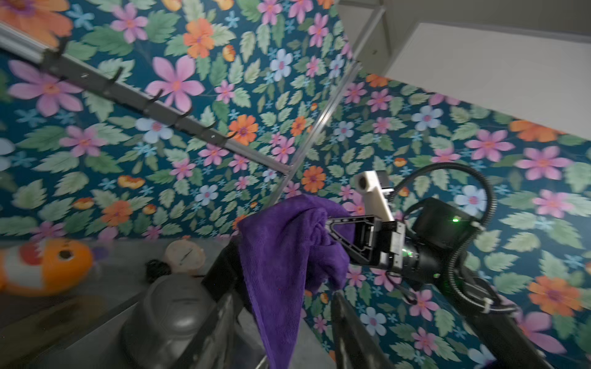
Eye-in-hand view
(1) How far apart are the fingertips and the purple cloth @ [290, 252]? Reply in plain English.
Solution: Roughly 17.0 centimeters.
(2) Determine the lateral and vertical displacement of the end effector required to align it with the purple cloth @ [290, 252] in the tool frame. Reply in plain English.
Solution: Move the gripper 0.6 centimeters right and 10.2 centimeters down.
